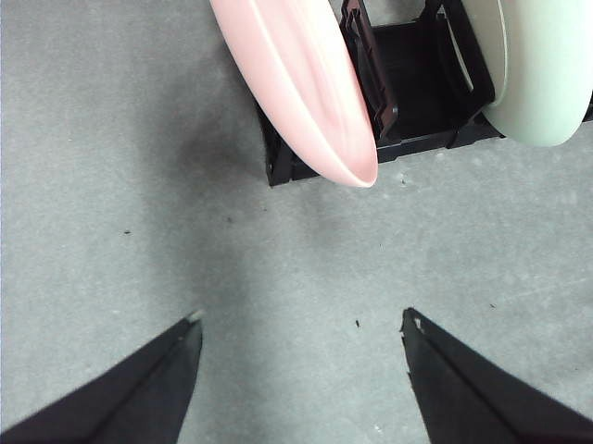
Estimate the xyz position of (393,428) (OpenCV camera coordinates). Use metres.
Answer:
(0.064, 0.148, 0.303)

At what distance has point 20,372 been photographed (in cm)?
27.3

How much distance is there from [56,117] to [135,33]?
94mm

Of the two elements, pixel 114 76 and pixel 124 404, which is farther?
pixel 114 76

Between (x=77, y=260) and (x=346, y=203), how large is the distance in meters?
0.202

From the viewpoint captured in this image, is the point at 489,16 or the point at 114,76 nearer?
the point at 489,16

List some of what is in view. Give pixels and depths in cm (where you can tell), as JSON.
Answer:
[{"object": "rack", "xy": [412, 83], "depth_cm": 36.7}, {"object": "pink plate", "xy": [296, 83]}]

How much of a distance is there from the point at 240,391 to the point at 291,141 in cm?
18.5

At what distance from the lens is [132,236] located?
1.002 ft

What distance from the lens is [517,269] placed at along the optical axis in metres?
0.346

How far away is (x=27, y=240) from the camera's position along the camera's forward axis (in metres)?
0.293

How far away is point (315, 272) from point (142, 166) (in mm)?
154

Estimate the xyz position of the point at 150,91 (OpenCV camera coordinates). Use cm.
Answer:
(-12.1, -10.4, 33.4)

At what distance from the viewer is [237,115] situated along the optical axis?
0.342 meters

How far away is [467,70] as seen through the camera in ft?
1.019

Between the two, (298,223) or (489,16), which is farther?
(298,223)

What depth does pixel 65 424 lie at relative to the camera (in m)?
0.072

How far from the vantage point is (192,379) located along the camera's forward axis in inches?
4.48
